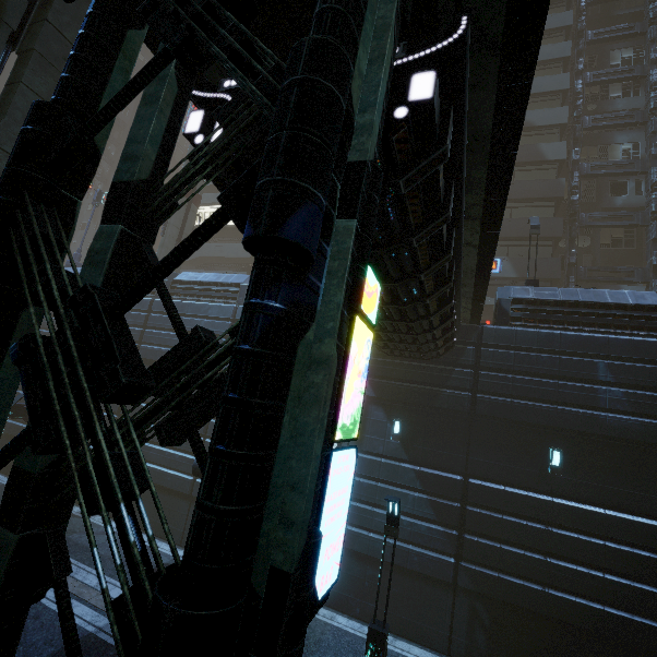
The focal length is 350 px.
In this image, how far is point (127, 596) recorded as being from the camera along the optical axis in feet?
5.31

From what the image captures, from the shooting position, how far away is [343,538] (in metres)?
3.58

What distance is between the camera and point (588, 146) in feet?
89.2

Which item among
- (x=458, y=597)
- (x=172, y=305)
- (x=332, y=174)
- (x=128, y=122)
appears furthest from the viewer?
(x=128, y=122)

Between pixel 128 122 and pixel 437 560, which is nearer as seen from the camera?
pixel 437 560

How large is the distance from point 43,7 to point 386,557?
19784 millimetres

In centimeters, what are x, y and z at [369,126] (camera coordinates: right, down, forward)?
(34, -167, 290)

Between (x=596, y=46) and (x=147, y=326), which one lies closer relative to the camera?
(x=147, y=326)

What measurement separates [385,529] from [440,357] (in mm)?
6798

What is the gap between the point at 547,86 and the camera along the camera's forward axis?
26337 mm

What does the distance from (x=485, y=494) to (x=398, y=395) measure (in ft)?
15.4

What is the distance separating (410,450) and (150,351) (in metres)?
15.1

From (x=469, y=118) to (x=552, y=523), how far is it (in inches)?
513

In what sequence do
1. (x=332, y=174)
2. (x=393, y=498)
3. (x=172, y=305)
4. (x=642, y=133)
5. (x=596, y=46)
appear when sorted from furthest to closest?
(x=596, y=46)
(x=642, y=133)
(x=393, y=498)
(x=172, y=305)
(x=332, y=174)

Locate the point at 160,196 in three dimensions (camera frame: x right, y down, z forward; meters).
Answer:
(-1.85, -1.45, 3.88)

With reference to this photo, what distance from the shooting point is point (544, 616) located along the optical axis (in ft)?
37.0

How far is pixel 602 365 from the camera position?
491 inches

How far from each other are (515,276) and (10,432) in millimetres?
34110

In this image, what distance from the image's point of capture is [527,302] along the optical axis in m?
14.4

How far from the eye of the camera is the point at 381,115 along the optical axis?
310 cm

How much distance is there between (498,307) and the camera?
14615 mm

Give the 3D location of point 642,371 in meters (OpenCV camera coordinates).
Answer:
(10.89, 1.51, 12.04)

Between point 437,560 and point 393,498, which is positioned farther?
point 437,560
